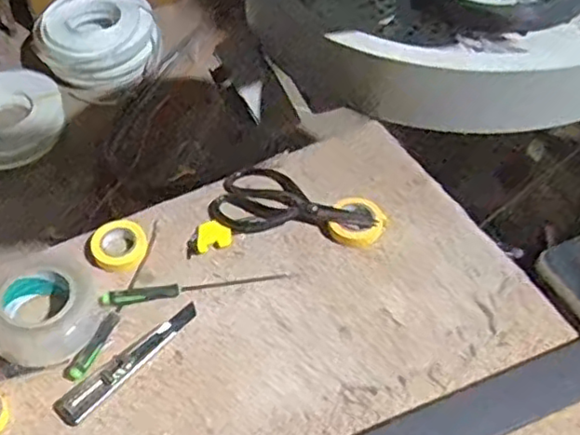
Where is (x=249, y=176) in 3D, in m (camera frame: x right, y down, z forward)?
(-0.057, -0.052, 0.845)

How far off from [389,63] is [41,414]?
2.113 ft

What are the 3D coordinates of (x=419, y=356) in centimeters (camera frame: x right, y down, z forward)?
(13.0, 14.7, 70.1)

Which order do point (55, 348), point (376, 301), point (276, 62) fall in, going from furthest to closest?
point (276, 62)
point (376, 301)
point (55, 348)

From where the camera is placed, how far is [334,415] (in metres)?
0.66

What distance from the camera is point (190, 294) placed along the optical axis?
0.73 meters

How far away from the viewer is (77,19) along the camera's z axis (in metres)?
2.17

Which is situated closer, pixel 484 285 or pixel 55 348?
pixel 55 348

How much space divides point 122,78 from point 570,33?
1634 mm

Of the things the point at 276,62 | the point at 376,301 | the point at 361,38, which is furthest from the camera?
the point at 276,62

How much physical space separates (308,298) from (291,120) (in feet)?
1.40

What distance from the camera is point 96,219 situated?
6.034 ft

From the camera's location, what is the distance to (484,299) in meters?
0.75

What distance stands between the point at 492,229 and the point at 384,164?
92.6 cm

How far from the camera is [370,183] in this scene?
33.70 inches

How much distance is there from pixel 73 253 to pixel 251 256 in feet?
0.70

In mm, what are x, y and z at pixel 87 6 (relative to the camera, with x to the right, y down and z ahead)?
(-709, -732, 2208)

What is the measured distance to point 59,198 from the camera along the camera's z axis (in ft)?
7.02

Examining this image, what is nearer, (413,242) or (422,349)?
(422,349)

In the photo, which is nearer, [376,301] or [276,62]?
[376,301]

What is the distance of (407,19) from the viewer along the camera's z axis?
42.84 inches

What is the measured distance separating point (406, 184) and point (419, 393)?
28.3cm

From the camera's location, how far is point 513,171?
1575mm
